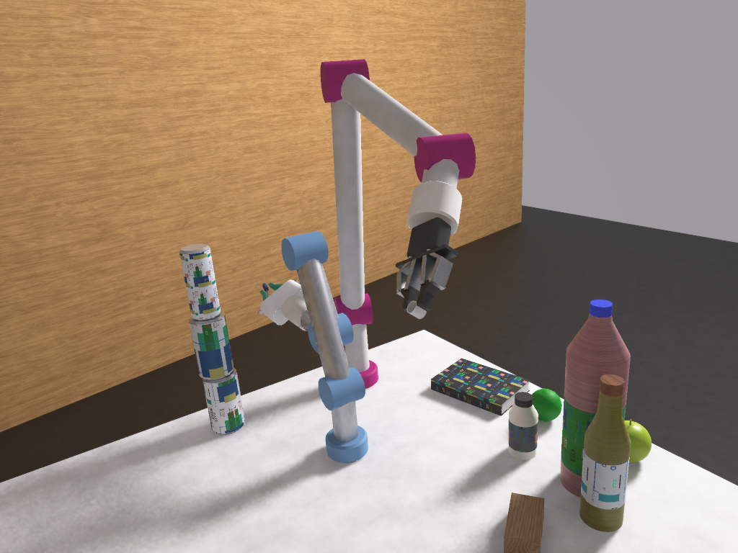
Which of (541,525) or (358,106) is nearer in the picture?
(541,525)

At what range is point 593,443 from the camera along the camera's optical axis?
2.526 ft

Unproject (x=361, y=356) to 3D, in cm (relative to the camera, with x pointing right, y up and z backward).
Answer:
(-1.6, -17.5, -121.4)

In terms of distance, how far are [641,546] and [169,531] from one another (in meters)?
0.693

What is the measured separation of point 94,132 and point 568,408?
9.214 feet

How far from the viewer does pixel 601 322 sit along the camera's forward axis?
79.3 cm

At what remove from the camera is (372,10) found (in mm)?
4021

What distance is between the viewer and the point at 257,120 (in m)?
3.521

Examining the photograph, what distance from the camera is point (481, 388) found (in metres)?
1.143

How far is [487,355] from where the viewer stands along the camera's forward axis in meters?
3.218

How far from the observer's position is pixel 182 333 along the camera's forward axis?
3.426 meters

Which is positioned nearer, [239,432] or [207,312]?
[207,312]

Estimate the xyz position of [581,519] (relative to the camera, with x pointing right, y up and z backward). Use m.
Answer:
(0.315, -0.361, -0.826)

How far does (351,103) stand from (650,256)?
174.72 inches

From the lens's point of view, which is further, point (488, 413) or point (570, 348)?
point (488, 413)

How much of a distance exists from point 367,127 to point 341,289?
324.8 cm

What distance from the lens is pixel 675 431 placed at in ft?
7.984
